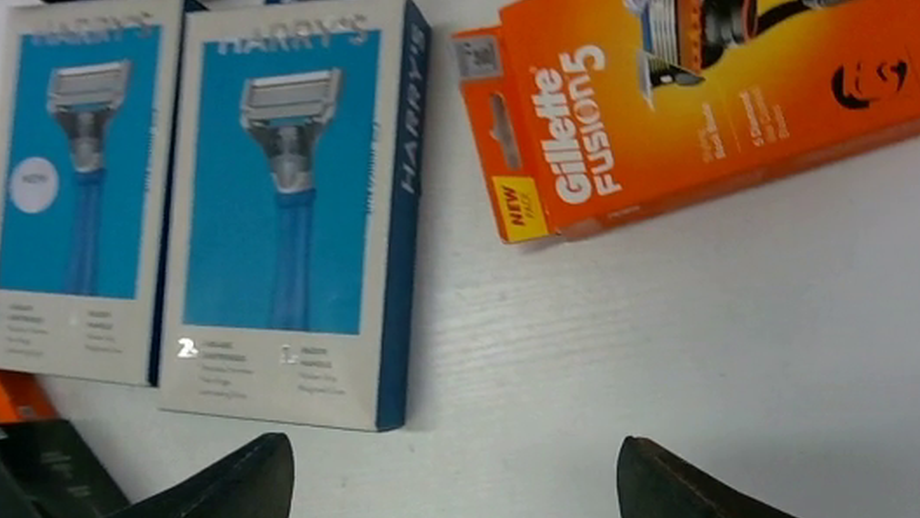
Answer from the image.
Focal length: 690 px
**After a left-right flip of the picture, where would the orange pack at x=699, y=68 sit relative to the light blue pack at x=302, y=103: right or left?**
left

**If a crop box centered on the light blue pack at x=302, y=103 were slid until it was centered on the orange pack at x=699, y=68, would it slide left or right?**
right

